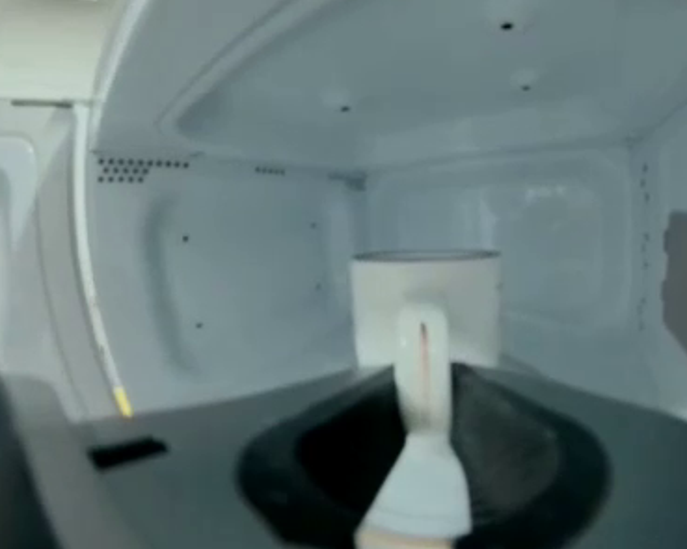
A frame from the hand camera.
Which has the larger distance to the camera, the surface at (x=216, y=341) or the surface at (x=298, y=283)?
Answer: I think the surface at (x=298, y=283).
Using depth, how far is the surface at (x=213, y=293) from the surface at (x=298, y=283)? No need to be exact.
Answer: My estimate is 84 mm.
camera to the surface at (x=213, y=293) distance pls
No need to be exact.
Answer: 217 mm, roughly.
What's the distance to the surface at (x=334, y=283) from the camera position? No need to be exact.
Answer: The surface at (x=334, y=283) sits about 312 mm away.
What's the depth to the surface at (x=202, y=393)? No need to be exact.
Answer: About 203 mm.
